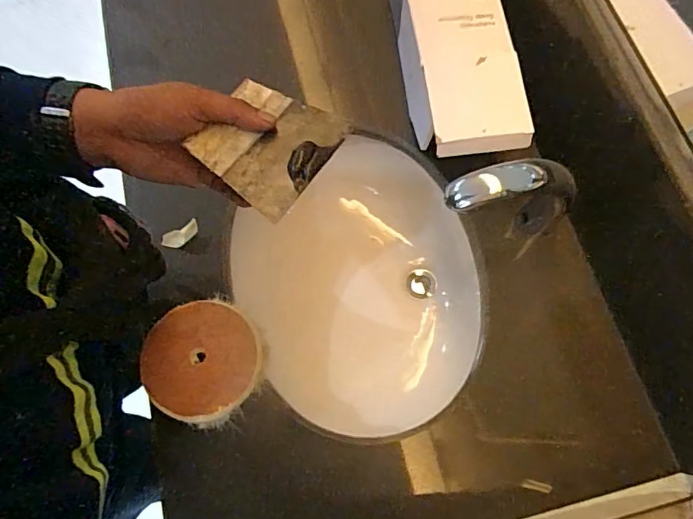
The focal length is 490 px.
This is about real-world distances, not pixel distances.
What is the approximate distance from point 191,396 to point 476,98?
1.609 feet

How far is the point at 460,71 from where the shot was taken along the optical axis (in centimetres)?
62.9

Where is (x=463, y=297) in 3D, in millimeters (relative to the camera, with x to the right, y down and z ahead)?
(201, 65, 846)

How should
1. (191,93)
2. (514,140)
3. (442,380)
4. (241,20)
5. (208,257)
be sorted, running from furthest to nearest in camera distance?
(241,20) → (442,380) → (208,257) → (514,140) → (191,93)

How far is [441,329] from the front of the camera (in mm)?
837

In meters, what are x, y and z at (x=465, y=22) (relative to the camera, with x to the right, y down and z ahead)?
(0.155, -0.310, 0.646)

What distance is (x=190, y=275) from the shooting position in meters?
0.671

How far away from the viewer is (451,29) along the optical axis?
0.646 metres

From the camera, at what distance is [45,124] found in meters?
0.372

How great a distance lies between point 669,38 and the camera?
0.638 metres

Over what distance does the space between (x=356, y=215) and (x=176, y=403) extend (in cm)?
41.8

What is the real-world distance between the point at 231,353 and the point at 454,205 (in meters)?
0.301

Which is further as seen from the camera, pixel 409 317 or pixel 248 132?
pixel 409 317

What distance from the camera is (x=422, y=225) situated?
2.784ft

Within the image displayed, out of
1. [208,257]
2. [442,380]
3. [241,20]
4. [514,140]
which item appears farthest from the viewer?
[241,20]

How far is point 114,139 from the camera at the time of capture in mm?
374

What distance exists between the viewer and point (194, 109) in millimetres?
367

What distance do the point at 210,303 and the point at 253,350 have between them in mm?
77

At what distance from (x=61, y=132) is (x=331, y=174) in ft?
1.536

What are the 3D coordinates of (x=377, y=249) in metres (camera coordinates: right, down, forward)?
(0.053, -0.018, 0.840)

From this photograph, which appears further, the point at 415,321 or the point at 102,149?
the point at 415,321

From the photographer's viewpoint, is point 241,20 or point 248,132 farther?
point 241,20

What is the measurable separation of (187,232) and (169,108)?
31.1cm
